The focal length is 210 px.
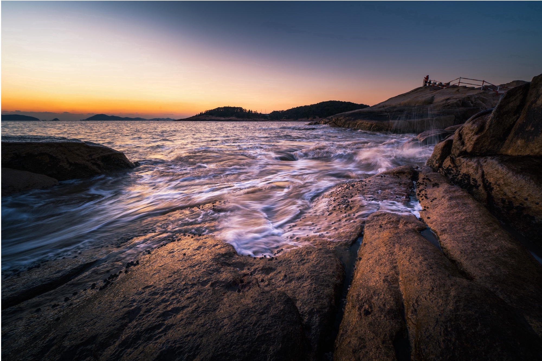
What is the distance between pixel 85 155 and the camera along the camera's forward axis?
671 centimetres

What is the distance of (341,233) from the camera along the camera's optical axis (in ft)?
9.45

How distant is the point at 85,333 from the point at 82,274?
1085 millimetres

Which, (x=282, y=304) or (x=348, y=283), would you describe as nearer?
(x=282, y=304)

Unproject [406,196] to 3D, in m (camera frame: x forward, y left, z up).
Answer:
(3.85, -2.51, -0.30)

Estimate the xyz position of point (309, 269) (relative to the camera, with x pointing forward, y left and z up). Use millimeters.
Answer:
(2115, -394, -912)

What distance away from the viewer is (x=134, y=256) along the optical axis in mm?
2607

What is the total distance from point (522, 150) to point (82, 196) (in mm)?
8833

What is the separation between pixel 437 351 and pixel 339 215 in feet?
7.55

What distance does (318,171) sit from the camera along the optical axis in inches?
302

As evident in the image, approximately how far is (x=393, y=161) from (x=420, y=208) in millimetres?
5267

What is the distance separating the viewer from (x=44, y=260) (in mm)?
2764

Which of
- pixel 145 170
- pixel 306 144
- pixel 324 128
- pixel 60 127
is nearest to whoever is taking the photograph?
pixel 145 170

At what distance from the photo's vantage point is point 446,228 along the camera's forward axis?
99.4 inches

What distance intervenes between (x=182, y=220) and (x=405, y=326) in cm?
342

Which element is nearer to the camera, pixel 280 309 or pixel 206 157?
pixel 280 309

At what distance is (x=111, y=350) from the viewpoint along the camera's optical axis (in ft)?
4.63

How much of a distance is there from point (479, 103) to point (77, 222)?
1071 inches

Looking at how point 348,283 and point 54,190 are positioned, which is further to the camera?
point 54,190

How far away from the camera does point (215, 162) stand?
9227mm

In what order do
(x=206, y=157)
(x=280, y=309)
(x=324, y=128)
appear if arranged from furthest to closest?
(x=324, y=128) > (x=206, y=157) > (x=280, y=309)

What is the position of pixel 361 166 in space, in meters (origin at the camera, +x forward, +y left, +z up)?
(8.19, -3.57, 0.54)

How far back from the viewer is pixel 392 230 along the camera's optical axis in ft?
8.28
